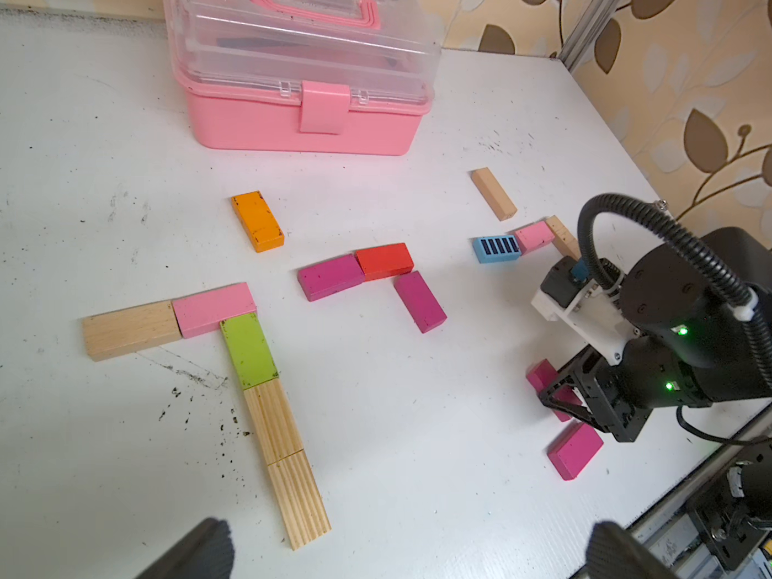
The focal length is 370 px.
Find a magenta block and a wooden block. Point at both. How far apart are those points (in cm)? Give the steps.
Magenta block: at (337, 274), depth ≈ 36.5 cm
Wooden block: at (124, 332), depth ≈ 28.3 cm
Gap in the image plane ≈ 15.6 cm
Depth gap = 36.5 - 28.3 = 8.2 cm
Distance = √(gap in the image plane² + depth gap²) = √(15.6² + 8.2²) = 17.6 cm
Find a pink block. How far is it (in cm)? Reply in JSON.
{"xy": [205, 308], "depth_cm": 30.8}
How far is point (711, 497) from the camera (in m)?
0.41
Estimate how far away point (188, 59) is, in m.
0.32
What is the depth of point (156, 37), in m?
0.43
